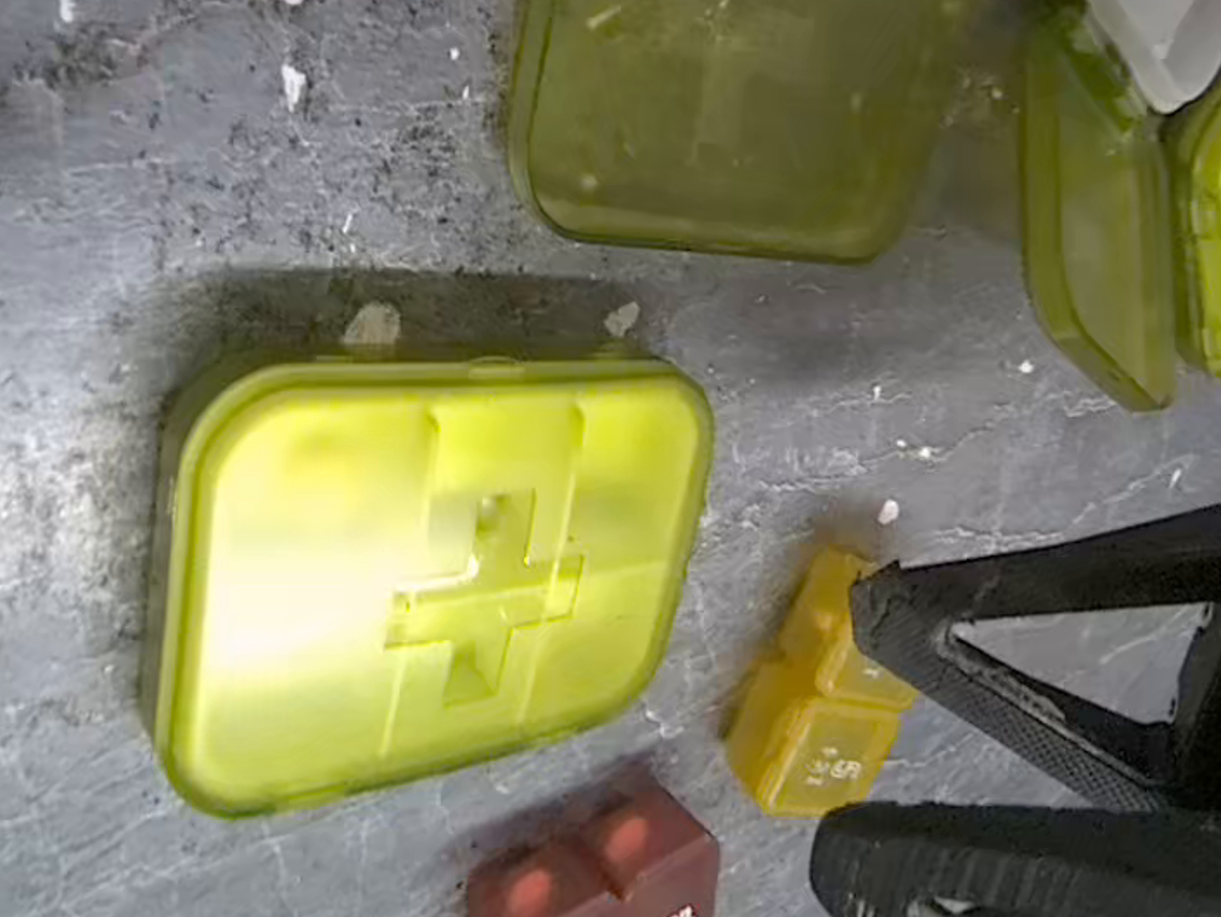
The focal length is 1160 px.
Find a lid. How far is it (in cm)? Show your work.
Pixel: (431, 526)
Endpoints: (428, 363), (434, 770)
Size in pixels = sqrt((434 - 428)**2 + (770 - 363)**2) = 407 px
True size ~ 6.9 cm
Depth = focal length * true size / size in pixels = 1160 * 6.9 / 407 = 19.7 cm
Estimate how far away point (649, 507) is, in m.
0.212
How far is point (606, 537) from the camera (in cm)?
20.8
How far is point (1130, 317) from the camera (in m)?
0.258
